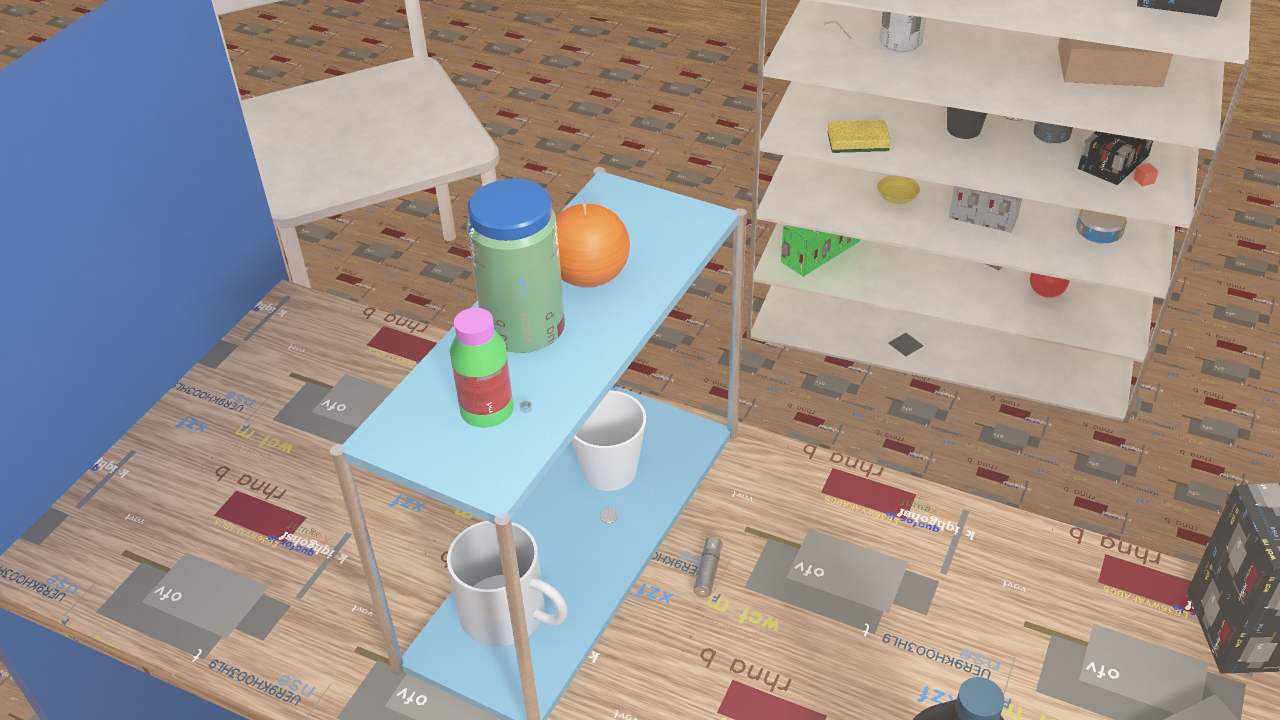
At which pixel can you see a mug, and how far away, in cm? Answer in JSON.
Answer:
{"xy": [486, 572], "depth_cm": 130.0}

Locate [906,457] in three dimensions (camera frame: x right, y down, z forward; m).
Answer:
(0.501, 0.183, 2.413)

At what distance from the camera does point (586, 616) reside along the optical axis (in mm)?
1275

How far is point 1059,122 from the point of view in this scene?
209.9cm

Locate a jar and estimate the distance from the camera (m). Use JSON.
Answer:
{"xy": [517, 262], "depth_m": 1.032}

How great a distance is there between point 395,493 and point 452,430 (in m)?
0.40

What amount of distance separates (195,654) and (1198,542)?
1726mm

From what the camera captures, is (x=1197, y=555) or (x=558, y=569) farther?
(x=1197, y=555)

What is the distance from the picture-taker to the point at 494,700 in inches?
47.58

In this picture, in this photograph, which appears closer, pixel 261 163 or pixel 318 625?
pixel 318 625

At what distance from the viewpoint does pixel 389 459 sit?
3.354 ft

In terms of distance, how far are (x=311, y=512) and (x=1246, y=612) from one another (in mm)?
937

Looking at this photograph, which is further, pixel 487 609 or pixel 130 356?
pixel 130 356

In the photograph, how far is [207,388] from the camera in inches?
60.59

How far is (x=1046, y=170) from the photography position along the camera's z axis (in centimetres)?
226.4

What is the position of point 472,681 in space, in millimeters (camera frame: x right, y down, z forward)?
(-160, 306, 1224)

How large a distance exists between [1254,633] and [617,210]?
0.71m

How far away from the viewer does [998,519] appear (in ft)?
4.47

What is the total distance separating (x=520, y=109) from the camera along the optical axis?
3.31m
